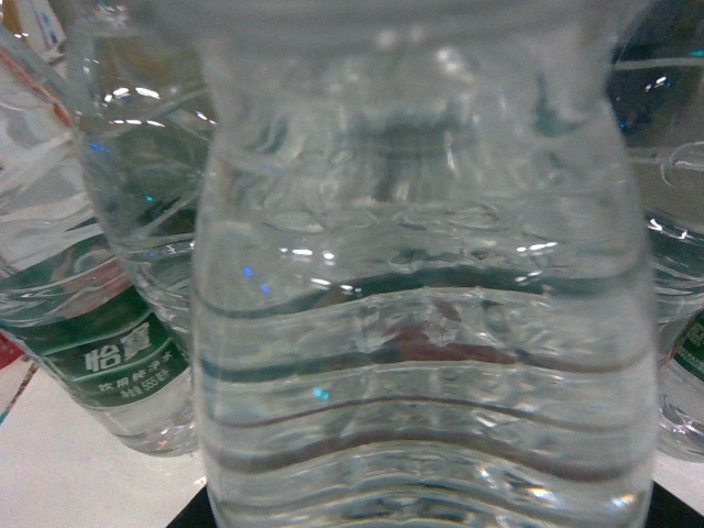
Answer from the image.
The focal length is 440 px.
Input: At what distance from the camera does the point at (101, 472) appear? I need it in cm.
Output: Approximately 22.4 cm
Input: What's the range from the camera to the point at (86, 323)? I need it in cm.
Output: Approximately 14.6 cm
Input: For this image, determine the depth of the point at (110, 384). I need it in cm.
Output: Approximately 16.7 cm
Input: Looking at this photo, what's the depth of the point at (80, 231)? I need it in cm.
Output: Approximately 13.0 cm
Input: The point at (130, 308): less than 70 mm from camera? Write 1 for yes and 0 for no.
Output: 0
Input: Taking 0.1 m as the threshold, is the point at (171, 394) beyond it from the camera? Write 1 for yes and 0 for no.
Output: 1
